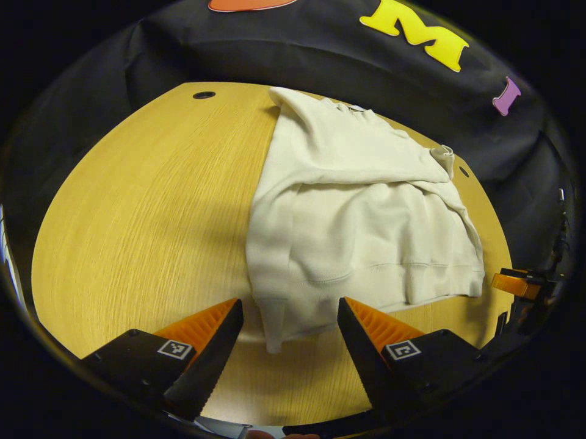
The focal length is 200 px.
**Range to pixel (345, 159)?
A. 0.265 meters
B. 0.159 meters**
A.

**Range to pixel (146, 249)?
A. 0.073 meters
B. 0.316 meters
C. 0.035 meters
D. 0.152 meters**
D.

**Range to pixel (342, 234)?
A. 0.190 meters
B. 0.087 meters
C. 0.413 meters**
A.

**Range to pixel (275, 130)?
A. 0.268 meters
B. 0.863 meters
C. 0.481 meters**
A.

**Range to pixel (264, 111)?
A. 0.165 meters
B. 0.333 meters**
B.

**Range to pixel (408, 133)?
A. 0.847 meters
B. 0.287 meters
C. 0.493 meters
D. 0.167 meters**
C.

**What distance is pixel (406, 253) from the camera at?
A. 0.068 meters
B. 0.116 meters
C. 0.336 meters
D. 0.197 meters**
D.

